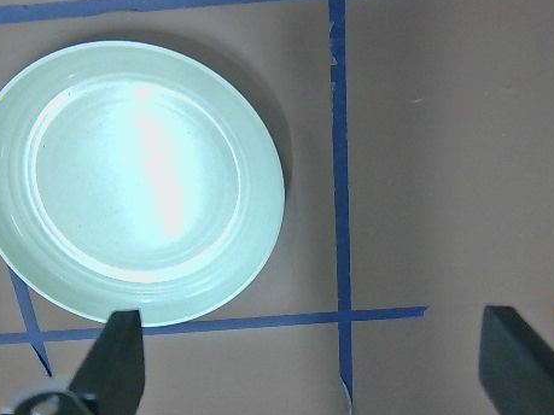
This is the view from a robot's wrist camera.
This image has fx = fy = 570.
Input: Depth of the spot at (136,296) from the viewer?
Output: The spot at (136,296) sits about 40.4 cm away.
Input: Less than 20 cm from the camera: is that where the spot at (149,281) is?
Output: no
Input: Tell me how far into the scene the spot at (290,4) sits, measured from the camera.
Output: Close to 33.5 cm.
